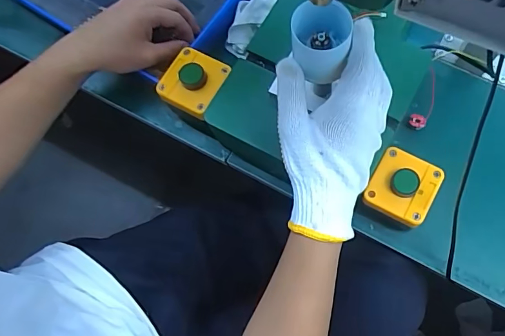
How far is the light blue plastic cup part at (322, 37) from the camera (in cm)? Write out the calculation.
Edge pixels: (330, 1), (330, 84)
Physical span ≈ 7.3 cm
Apparent span = 84 - 1 = 83 px
Focal length ≈ 420 px
Depth = focal length * physical span / apparent span = 420 * 7.3 / 83 = 36.9 cm
